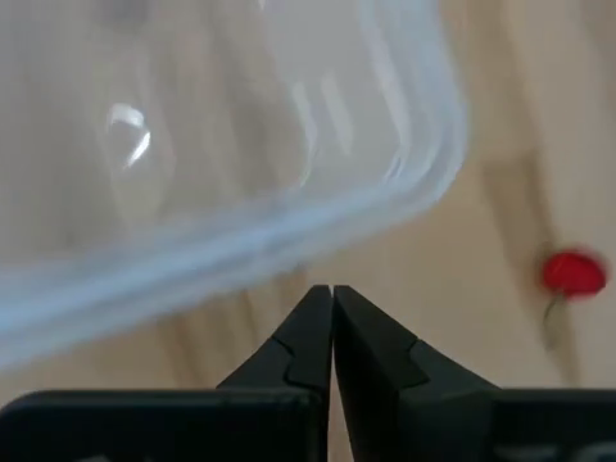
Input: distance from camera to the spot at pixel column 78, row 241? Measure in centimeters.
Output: The camera is 12.3 cm from the spot at pixel column 78, row 241.
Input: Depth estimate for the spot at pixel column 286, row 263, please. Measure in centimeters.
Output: The spot at pixel column 286, row 263 sits about 14.1 cm away.
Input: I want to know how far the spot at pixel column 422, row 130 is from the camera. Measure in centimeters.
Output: Depth: 16.3 cm.
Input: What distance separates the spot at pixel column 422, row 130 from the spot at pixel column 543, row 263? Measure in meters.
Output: 0.076 m or so.
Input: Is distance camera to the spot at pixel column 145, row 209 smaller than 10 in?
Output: yes
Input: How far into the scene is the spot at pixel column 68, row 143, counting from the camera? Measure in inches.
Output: 4.9 in.
